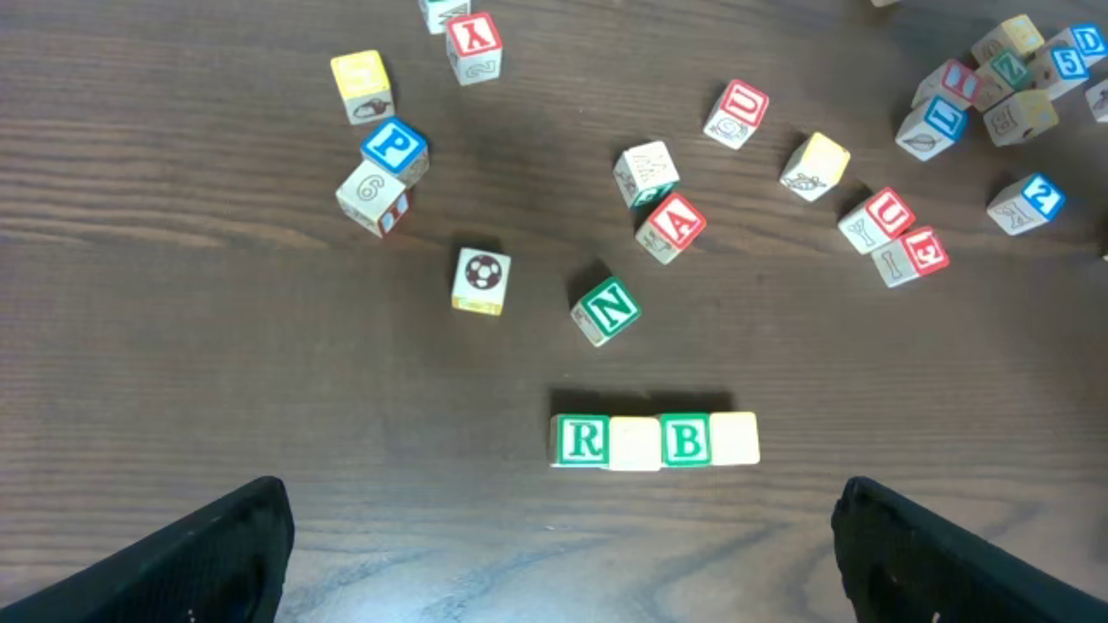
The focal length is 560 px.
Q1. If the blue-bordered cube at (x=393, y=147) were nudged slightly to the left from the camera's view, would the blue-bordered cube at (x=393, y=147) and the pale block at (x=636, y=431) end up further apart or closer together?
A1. Further apart.

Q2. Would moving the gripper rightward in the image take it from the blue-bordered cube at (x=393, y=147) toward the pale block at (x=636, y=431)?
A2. Yes.

